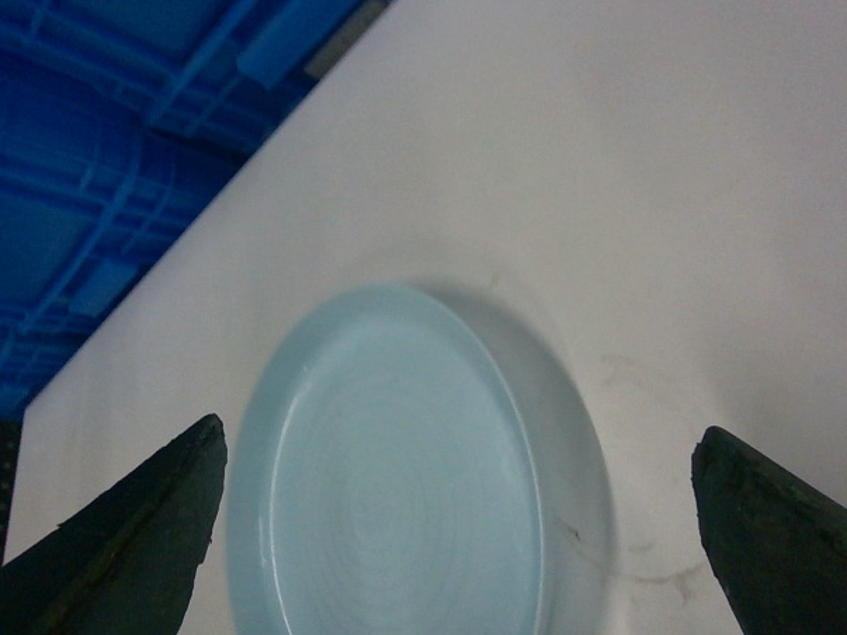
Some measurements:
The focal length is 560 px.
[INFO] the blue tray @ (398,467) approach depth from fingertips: 8.9 cm
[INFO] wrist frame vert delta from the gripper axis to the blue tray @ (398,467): 9.9 cm down
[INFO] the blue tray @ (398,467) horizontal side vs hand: left
